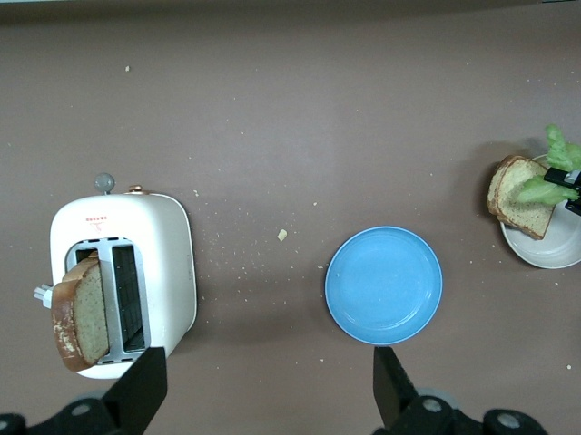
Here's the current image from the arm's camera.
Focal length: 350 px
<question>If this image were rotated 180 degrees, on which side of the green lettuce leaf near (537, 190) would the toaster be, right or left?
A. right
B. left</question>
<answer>A. right</answer>
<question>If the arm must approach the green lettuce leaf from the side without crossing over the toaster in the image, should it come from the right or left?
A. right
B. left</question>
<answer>A. right</answer>
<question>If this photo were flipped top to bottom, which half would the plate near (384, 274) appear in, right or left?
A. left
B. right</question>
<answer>B. right</answer>
